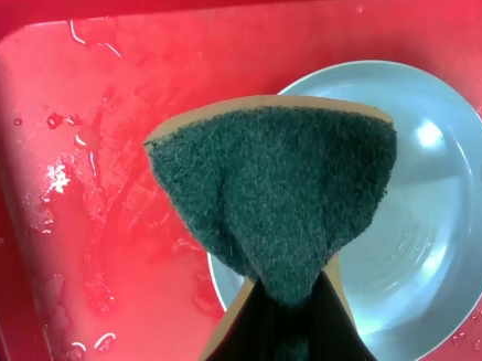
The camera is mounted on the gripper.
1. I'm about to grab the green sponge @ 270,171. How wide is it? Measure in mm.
42
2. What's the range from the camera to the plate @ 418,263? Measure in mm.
235
